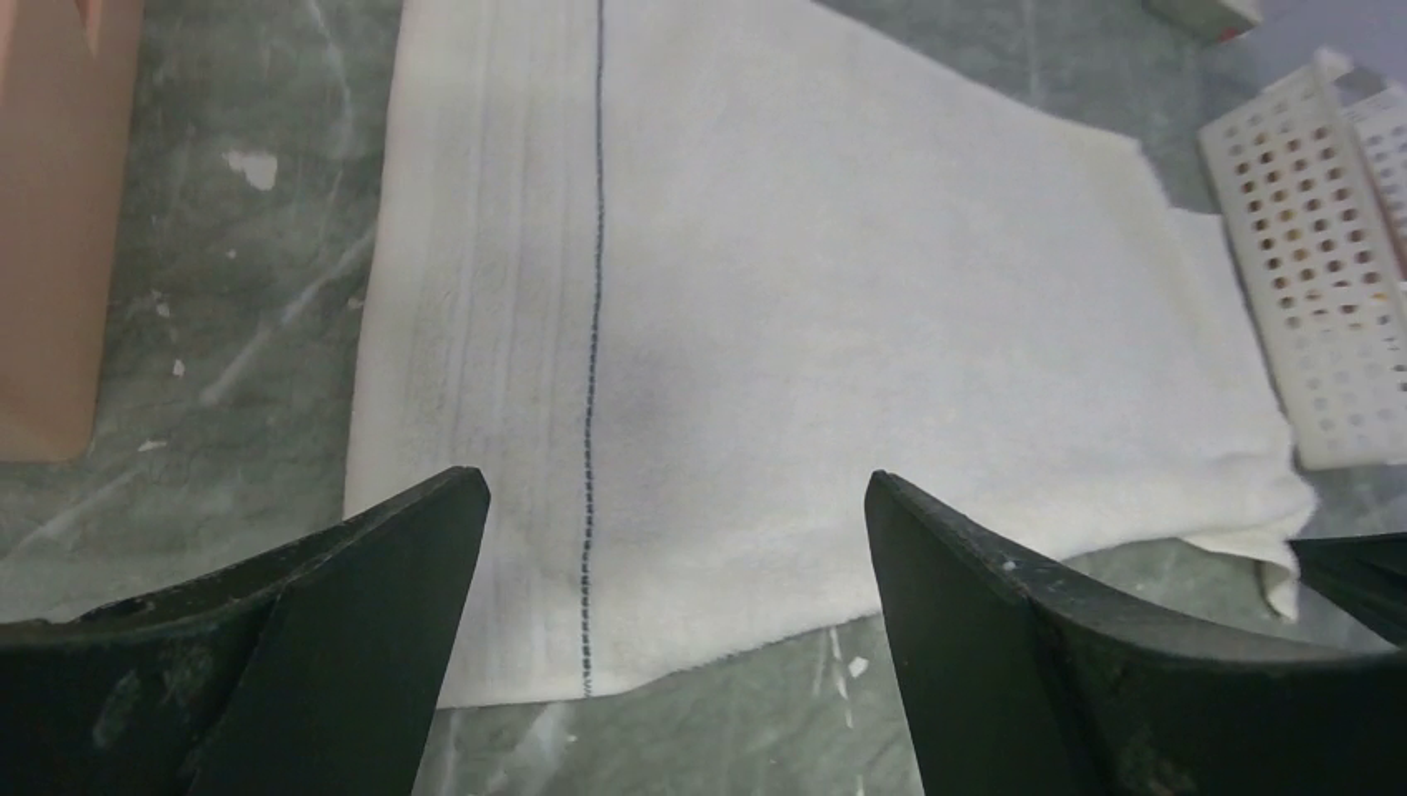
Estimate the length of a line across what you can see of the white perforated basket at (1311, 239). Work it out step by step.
Actual span ~ 27.1 cm
Opposite edges: (1266, 91), (1380, 462)
Span in the image = sqrt((1380 - 1266)**2 + (462 - 91)**2) = 388 px
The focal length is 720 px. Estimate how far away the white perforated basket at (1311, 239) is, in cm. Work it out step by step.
Distance from the camera = focal length * actual span / span in the image = 720 * 27.1 / 388 = 50.3 cm
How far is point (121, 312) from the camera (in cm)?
17.9
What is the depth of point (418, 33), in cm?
23.8
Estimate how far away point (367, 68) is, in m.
0.227
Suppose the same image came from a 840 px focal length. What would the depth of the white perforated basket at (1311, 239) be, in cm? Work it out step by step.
Distance from the camera = focal length * actual span / span in the image = 840 * 27.1 / 388 = 58.7 cm
